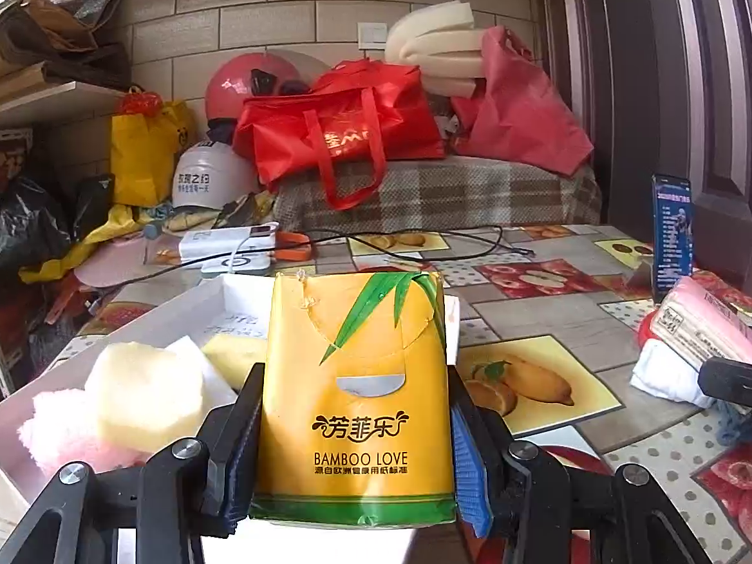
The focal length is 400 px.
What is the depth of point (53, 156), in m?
0.906
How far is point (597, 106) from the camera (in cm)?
77.2
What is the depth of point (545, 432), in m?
0.226
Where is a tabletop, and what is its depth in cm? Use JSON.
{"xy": [564, 310], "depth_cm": 39.5}
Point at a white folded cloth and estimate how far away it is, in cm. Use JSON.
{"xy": [664, 375], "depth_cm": 22.4}
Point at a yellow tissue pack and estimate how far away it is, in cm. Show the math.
Position in the image: (358, 400)
Edge pixels: (263, 399), (447, 399)
Apparent span = 447 − 263 = 184 px
Physical span ≈ 4.6 cm
Depth = focal length × physical span / apparent span = 400 × 4.6 / 184 = 10.0 cm
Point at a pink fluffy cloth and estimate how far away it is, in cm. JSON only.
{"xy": [62, 436], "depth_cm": 15.7}
